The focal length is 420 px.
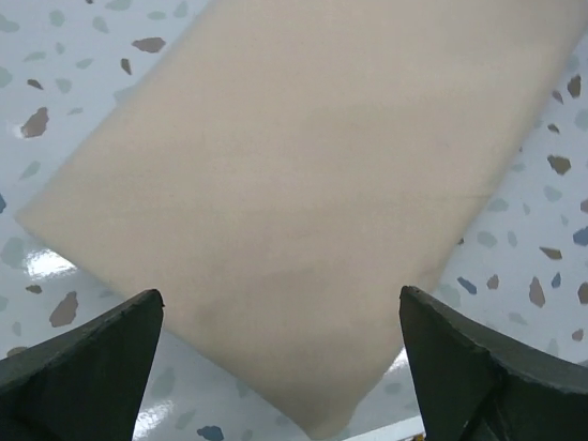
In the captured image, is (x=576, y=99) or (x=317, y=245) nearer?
(x=317, y=245)

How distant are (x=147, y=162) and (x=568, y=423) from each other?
0.634ft

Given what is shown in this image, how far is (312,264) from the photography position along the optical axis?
0.203 meters

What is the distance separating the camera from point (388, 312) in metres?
0.202

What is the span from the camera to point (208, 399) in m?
0.249

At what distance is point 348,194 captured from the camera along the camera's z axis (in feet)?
0.702

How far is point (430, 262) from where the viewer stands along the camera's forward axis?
0.694 ft

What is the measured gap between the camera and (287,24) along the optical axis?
0.226 metres

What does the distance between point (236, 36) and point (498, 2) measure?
155 mm

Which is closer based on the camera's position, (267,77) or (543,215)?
(267,77)

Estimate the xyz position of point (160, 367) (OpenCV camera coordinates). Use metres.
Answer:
(-0.080, 0.088, 0.249)

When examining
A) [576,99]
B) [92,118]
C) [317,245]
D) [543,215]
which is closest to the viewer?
[317,245]

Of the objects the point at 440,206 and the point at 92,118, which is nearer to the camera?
the point at 440,206

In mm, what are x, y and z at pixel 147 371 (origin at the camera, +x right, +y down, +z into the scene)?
(-47, 49, 134)

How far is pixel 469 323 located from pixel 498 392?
3.0 centimetres

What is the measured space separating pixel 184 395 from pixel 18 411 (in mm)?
190

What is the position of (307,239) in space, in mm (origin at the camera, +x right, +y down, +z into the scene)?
(7, 9, 206)

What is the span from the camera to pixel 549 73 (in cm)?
24.4

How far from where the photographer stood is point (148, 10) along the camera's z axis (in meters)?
0.290

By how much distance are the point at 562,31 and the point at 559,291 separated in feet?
0.568

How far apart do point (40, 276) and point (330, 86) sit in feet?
0.666

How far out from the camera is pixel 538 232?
0.976ft

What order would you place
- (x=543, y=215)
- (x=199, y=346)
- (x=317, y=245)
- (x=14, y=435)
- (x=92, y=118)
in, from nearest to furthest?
(x=14, y=435) < (x=199, y=346) < (x=317, y=245) < (x=92, y=118) < (x=543, y=215)
